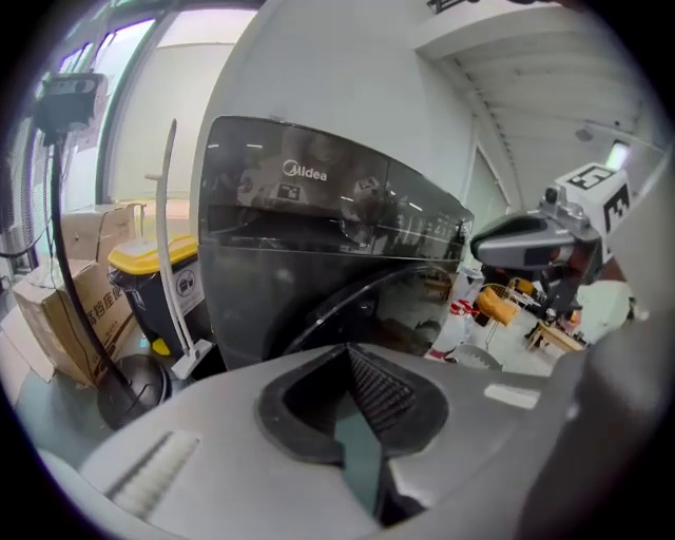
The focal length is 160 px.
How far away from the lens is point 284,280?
178 millimetres

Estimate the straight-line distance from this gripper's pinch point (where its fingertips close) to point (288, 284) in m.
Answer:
0.106

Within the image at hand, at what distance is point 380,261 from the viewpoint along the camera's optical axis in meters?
0.226

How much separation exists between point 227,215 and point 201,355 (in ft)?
2.465

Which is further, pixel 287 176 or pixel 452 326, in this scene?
pixel 452 326

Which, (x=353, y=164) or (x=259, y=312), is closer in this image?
(x=353, y=164)

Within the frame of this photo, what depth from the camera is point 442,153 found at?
44.01 inches

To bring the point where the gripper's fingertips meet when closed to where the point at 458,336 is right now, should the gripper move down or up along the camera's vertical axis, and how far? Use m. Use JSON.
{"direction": "down", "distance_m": 0.334}

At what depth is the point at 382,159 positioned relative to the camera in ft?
0.551

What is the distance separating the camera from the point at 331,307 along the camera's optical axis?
0.193m

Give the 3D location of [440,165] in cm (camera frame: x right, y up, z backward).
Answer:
(91.8, 94.9, -115.7)

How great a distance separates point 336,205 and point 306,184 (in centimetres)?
4.0

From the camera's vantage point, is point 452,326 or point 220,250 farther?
point 452,326

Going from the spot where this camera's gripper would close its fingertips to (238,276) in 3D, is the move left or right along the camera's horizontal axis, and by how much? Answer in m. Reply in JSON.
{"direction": "left", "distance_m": 0.118}

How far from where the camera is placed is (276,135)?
0.119 metres

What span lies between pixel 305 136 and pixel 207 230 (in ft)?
0.439

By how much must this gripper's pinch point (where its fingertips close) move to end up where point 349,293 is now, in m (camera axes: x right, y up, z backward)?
(0.004, 0.021, -0.093)

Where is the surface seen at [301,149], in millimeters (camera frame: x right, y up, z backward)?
(-38, 118, -133)

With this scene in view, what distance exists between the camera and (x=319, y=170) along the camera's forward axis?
0.147 metres

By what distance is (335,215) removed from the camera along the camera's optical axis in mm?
173

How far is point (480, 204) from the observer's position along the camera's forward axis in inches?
81.19

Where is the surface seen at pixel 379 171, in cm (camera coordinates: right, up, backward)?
(4.7, 11.8, -17.2)

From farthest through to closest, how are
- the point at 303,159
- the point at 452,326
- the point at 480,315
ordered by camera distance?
1. the point at 480,315
2. the point at 452,326
3. the point at 303,159

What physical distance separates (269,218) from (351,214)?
91 mm

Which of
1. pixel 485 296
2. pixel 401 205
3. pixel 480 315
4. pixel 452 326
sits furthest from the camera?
pixel 480 315

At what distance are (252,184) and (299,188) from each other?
0.045 metres

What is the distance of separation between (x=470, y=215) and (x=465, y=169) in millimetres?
1832
